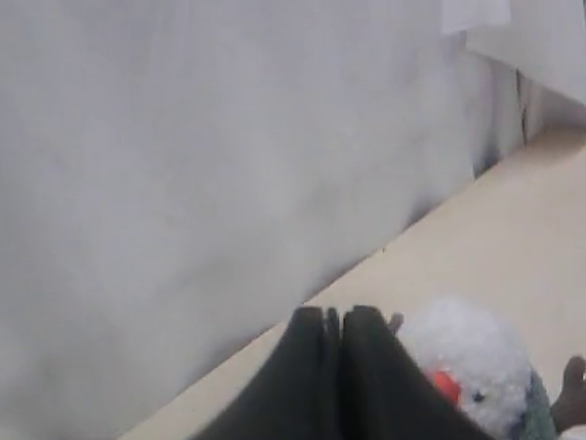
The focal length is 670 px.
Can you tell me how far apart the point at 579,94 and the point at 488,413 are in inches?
25.32

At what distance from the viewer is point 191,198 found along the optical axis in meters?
0.694

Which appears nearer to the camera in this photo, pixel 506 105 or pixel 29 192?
pixel 29 192

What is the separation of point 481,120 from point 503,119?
6.0 centimetres

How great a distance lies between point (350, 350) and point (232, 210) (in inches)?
25.28

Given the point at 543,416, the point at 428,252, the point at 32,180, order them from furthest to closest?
the point at 428,252
the point at 32,180
the point at 543,416

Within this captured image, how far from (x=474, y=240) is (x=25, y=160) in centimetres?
55.9

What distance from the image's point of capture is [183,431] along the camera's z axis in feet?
2.334

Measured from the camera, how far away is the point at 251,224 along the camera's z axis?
754 mm

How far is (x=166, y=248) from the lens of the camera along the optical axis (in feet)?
2.274

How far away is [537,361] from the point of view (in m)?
0.674

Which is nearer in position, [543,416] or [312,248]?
[543,416]

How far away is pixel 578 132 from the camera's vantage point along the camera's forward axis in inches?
42.11

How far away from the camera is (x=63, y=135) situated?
1.955 feet

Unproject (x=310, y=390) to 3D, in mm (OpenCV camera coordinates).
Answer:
(2, 21, 84)

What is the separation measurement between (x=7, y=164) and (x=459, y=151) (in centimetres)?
62.8

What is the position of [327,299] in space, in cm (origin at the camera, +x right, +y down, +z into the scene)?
(4.4, 10.0, 84.8)

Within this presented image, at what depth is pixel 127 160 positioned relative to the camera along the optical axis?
25.10 inches

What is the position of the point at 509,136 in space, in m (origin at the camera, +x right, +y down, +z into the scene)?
(0.345, -0.133, 1.050)

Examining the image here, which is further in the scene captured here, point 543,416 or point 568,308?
point 568,308

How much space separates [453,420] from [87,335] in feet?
2.062

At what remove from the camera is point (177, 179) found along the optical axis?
678mm

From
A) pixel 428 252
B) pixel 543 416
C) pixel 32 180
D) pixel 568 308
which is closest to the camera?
pixel 543 416
